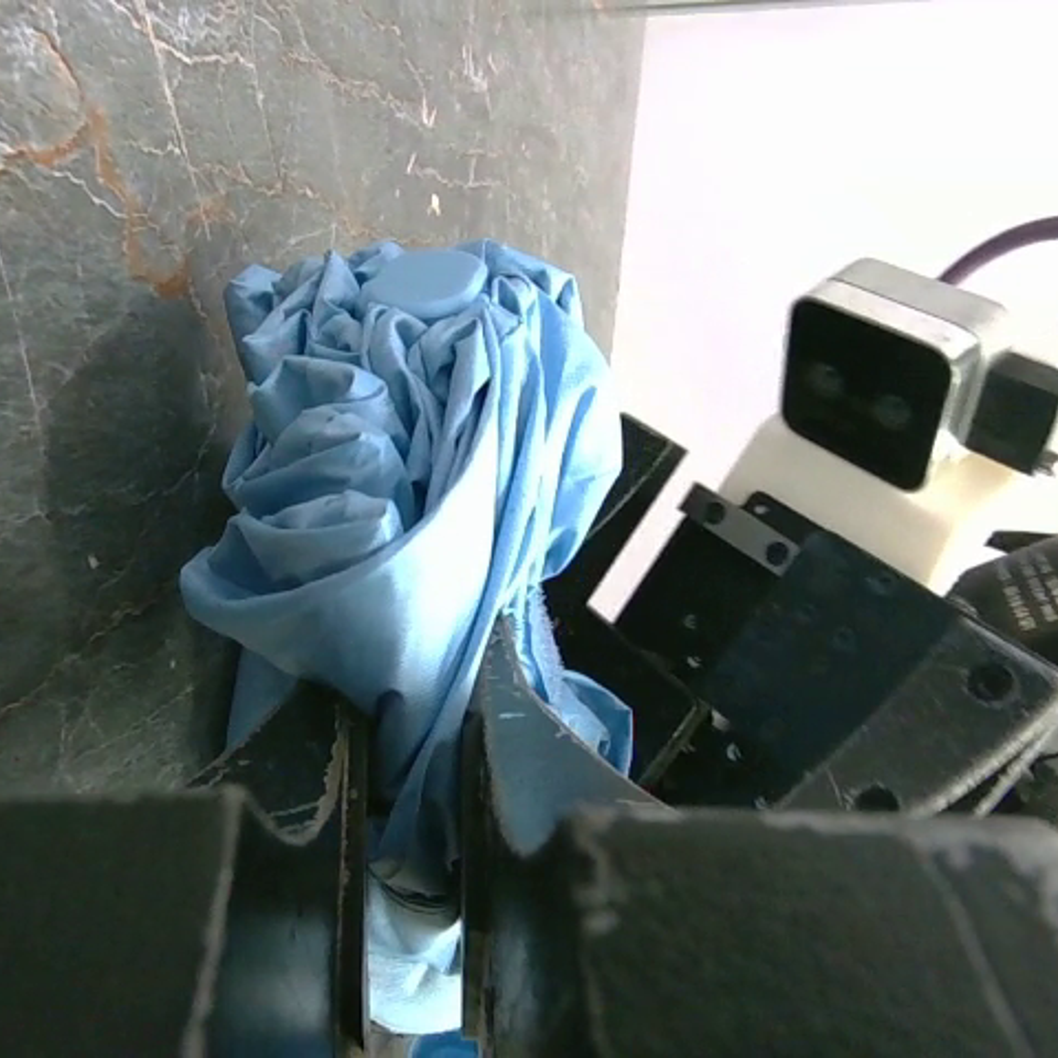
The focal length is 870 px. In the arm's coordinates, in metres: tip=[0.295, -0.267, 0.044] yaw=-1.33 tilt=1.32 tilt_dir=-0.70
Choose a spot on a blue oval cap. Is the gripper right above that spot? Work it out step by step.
Blue oval cap: pixel (433, 285)
Where the gripper would land: (221, 622)
Error right in the image ≈ -0.017 m (as if seen from straight overhead; perspective puts the point's pixel right of the landing spot)
Error up in the image ≈ 0.059 m
Image right, in the arm's axes = (cos(yaw), sin(yaw)) = (cos(-1.33), sin(-1.33)) = (0.238, -0.971)
Image up, in the arm's axes = (-sin(yaw), cos(yaw)) = (0.971, 0.238)
Move = error right * image right + error up * image up = -0.017 * (0.238, -0.971) + 0.059 * (0.971, 0.238) = (0.053, 0.031) m
New position = tip + move = (0.295, -0.267) + (0.053, 0.031) = (0.348, -0.236) m
Distance to move = sqrt(0.053^2 + 0.031^2) = 0.061 m
Lined up (within 0.02 m)? 0.061 >= 0.02, so no
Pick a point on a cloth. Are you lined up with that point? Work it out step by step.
Cloth: pixel (424, 463)
Where the gripper would land: (221, 622)
Error right in the image ≈ -0.034 m (as if seen from straight overhead; perspective puts the point's pixel right of the landing spot)
Error up in the image ≈ 0.038 m
Image right, in the arm's axes = (cos(yaw), sin(yaw)) = (cos(-1.33), sin(-1.33)) = (0.238, -0.971)
Image up, in the arm's axes = (-sin(yaw), cos(yaw)) = (0.971, 0.238)
Move = error right * image right + error up * image up = -0.034 * (0.238, -0.971) + 0.038 * (0.971, 0.238) = (0.029, 0.042) m
New position = tip + move = (0.295, -0.267) + (0.029, 0.042) = (0.324, -0.225) m
Distance to move = sqrt(0.029^2 + 0.042^2) = 0.051 m
Lined up (within 0.02 m)? 0.051 >= 0.02, so no
